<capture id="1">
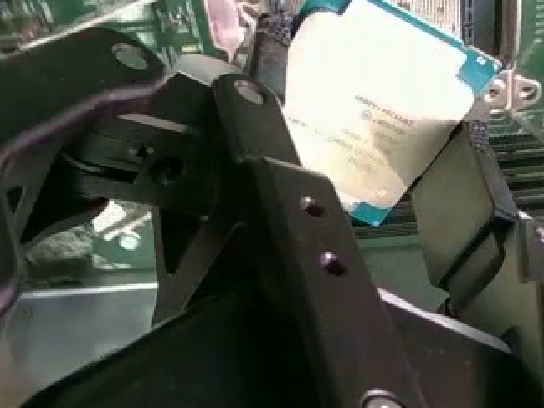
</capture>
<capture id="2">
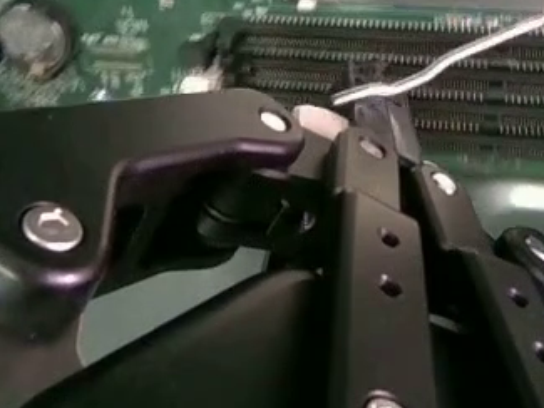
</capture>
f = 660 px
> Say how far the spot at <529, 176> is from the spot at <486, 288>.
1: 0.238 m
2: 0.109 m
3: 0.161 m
2
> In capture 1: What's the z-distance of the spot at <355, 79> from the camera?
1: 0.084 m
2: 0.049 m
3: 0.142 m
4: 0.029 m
3
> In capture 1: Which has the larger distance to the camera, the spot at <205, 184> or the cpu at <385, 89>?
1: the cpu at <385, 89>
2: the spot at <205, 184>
1
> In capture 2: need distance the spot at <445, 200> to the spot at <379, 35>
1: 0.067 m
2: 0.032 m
1
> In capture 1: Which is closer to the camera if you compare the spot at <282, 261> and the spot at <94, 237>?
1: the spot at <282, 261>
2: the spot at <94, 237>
1
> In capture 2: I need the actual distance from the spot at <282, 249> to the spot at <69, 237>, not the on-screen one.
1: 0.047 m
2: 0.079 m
1
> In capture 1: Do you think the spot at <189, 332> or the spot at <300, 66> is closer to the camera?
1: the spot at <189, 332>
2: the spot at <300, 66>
1
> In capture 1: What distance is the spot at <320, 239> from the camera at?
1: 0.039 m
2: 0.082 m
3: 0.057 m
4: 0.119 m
2
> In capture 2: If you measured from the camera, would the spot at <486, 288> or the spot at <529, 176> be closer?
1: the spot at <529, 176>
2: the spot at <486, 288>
2
